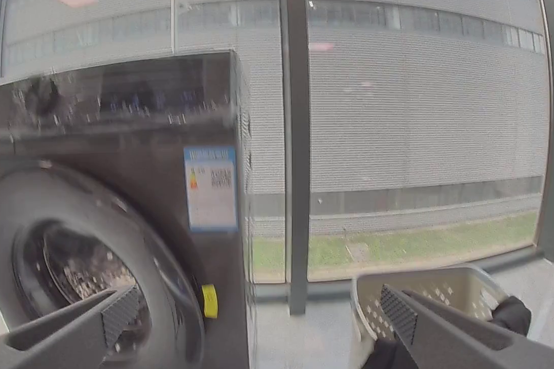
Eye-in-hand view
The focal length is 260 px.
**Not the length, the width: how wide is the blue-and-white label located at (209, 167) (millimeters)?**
Roughly 66 millimeters

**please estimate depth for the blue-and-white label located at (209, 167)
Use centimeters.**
Roughly 33.3 centimeters

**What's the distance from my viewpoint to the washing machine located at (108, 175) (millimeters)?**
Roughly 338 millimeters

